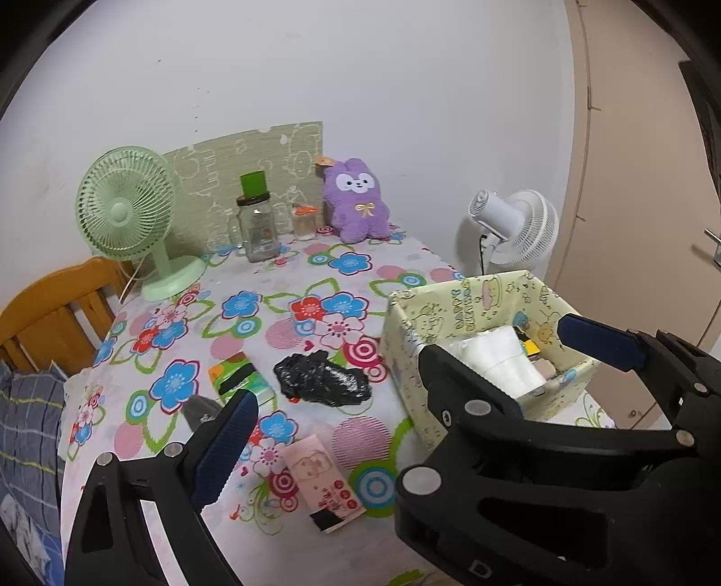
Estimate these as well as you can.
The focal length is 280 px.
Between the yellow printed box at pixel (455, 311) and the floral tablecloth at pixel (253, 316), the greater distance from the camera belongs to the floral tablecloth.
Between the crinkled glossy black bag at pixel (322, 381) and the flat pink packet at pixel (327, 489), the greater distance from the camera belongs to the crinkled glossy black bag.
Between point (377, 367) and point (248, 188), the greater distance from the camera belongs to point (248, 188).
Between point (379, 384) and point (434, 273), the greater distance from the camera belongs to point (434, 273).
